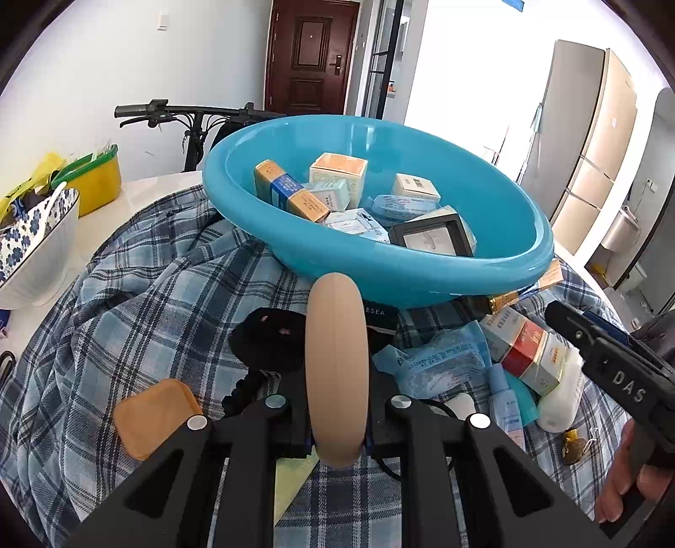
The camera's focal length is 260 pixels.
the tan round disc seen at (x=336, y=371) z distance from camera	0.075 m
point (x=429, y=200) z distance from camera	0.270 m
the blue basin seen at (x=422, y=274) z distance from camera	0.113 m
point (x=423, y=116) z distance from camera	1.196 m
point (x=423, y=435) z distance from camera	0.063 m
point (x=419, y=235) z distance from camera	0.217 m
